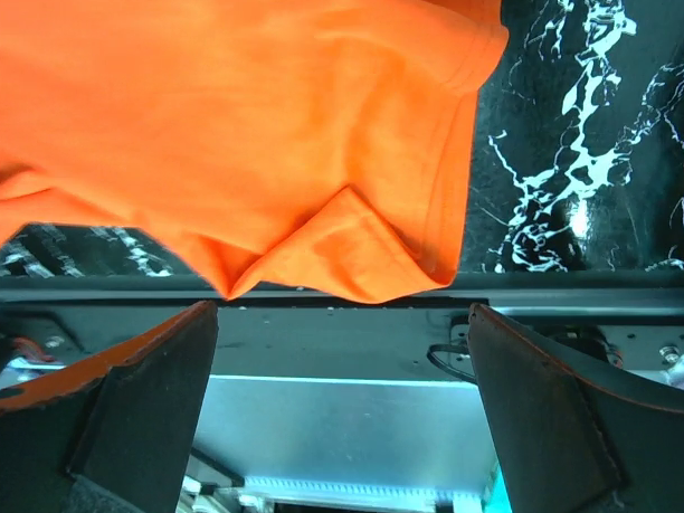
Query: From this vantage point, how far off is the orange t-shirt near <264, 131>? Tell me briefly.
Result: Estimated at 26.4 centimeters.
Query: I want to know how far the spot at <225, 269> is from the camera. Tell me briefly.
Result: 33.9 centimeters or so.
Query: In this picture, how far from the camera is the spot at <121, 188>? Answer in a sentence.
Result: It's about 28.8 centimeters away.
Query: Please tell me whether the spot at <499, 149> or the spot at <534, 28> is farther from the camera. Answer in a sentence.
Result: That would be the spot at <499, 149>.
